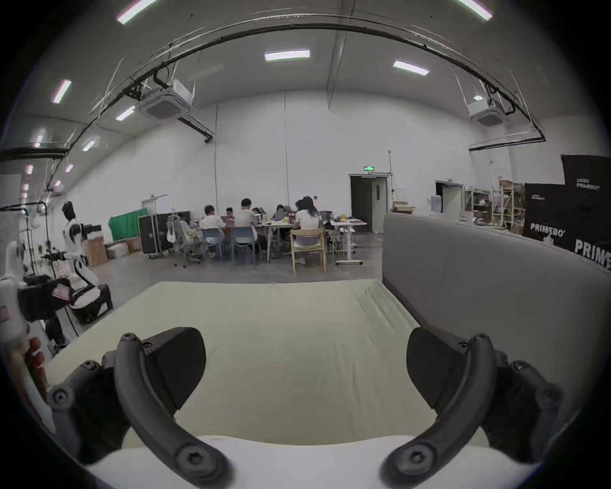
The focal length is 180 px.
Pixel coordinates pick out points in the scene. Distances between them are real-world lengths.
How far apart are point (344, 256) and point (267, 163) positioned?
405.5cm

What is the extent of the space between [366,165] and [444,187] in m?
4.17

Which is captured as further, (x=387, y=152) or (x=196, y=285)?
(x=387, y=152)

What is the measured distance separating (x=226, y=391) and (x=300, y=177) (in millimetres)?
5954

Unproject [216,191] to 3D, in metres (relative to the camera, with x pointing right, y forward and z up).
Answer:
(-3.124, 5.737, 1.897)

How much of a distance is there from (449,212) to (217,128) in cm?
1025.5

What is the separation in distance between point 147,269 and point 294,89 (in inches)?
286.30

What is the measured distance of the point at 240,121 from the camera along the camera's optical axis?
17.215ft

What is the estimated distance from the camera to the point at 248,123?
5.28 m

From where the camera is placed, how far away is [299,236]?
2.95m

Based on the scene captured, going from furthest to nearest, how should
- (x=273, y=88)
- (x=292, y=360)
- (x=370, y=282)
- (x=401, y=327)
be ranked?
(x=273, y=88), (x=370, y=282), (x=401, y=327), (x=292, y=360)

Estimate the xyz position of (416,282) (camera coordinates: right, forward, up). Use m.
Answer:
(0.562, 0.800, -0.193)

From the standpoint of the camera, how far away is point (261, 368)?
56.7 cm

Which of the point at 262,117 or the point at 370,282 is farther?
the point at 262,117

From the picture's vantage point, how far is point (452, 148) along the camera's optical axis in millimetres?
5436

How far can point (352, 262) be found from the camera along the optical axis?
3211 mm

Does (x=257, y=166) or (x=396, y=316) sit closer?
(x=396, y=316)

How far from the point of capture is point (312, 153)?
5.58 meters

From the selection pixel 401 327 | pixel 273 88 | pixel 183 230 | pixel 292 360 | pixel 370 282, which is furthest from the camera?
pixel 273 88

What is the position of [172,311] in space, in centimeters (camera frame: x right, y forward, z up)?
(-84.3, 90.0, -42.4)

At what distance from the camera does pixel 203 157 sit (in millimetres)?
5463

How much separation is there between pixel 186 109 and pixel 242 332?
413.7 centimetres

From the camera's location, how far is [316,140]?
18.022 ft
